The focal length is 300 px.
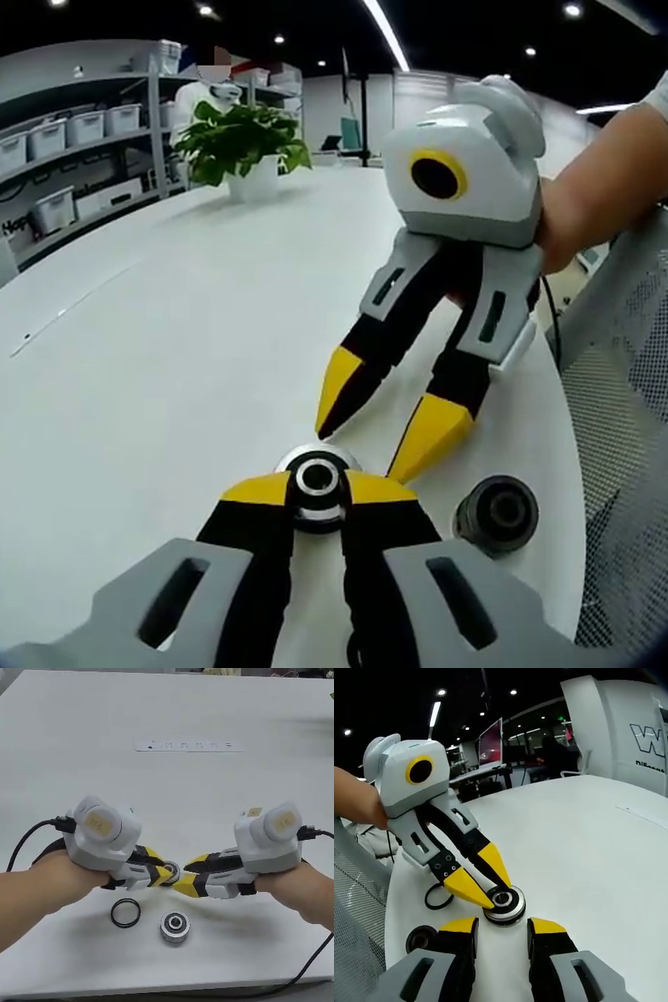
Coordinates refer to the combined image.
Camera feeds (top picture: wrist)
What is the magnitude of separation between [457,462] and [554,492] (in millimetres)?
69

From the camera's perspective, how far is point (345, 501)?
0.091 metres

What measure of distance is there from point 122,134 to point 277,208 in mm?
1912

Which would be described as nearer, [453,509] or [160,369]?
[453,509]

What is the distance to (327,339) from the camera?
0.769ft

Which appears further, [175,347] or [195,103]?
[195,103]

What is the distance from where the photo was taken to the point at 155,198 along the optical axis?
205.1 centimetres

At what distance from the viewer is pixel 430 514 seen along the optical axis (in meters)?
0.121

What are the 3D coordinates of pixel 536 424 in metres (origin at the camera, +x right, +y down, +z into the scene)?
(0.139, 0.061, 0.160)

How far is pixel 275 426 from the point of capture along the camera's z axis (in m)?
0.166

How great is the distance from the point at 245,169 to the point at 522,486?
2.560 feet

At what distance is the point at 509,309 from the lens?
113 mm

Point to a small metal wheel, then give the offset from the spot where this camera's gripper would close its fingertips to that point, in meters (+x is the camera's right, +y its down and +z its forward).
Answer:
(316, 477), offset (-0.009, 0.005, 0.007)

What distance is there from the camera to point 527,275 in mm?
113

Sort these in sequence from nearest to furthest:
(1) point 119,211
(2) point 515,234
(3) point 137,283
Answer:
(2) point 515,234
(3) point 137,283
(1) point 119,211

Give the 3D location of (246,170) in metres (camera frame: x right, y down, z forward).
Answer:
(-0.216, -0.412, 0.636)

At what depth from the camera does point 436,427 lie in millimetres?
110

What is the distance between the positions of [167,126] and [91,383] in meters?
2.644
